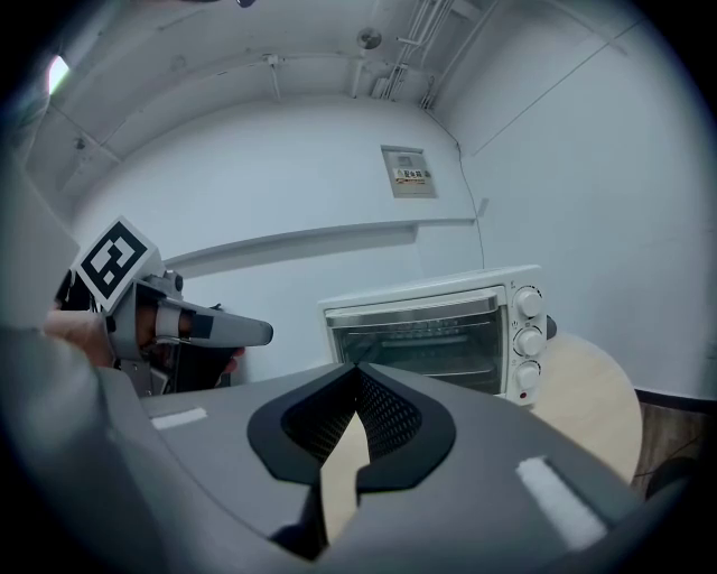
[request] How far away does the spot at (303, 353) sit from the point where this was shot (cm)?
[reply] 116.4 centimeters from the camera.
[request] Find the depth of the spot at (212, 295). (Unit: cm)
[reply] I'd estimate 105.8 centimeters.
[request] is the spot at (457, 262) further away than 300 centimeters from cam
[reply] No.
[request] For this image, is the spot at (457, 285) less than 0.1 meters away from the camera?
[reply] No.
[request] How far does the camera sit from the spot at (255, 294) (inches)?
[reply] I'd say 44.4 inches.
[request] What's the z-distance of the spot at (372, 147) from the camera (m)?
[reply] 1.229 meters or so.
